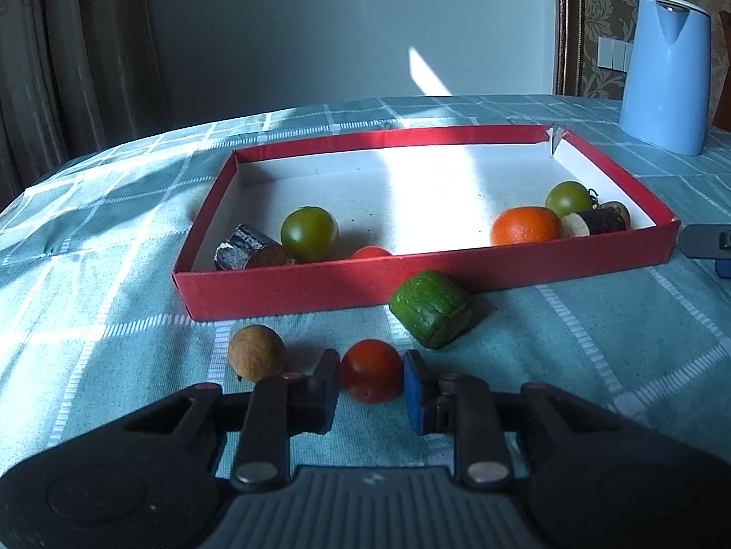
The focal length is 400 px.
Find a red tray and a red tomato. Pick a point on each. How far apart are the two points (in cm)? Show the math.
Red tray: pixel (349, 283), depth ≈ 19.1 cm
Red tomato: pixel (371, 370), depth ≈ 14.2 cm
Difference in the image plane ≈ 3.2 cm
Depth difference = 19.1 − 14.2 = 4.9 cm
Straight-line distance = √(difference in the image plane² + depth difference²) = √(3.2² + 4.9²) = 5.9 cm
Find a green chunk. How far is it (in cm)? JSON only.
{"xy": [432, 315], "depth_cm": 16.7}
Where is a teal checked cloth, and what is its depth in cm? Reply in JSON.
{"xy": [623, 351], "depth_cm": 16.6}
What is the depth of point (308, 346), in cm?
18.4
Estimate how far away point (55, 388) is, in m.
0.154
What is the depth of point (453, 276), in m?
0.196
